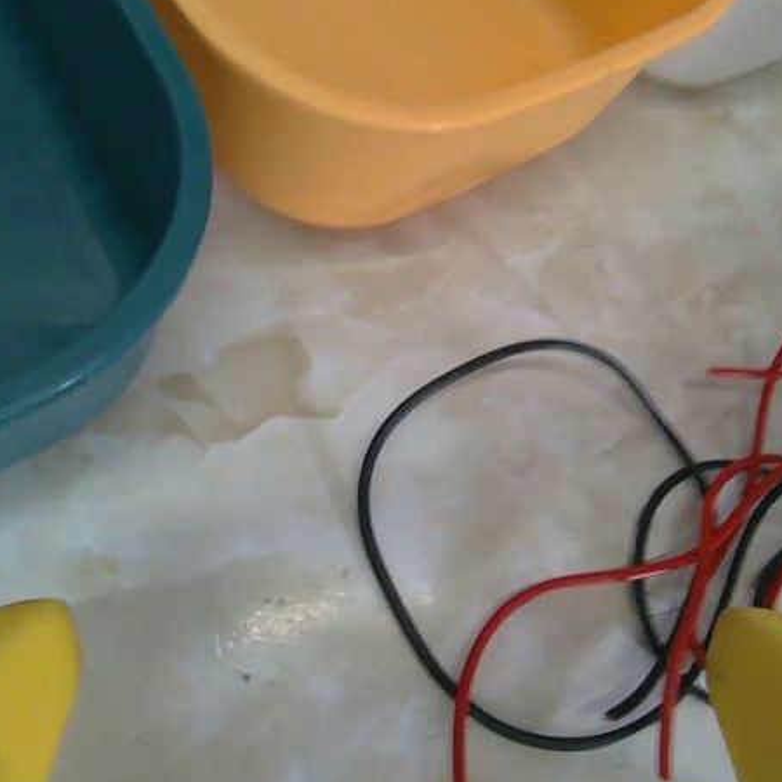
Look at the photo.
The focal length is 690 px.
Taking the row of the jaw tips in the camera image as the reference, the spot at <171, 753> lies below it.
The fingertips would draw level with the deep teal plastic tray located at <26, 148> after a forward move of 11 cm.
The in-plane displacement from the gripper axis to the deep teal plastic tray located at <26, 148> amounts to 9 cm left and 5 cm up.
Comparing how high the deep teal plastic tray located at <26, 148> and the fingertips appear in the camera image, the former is higher.
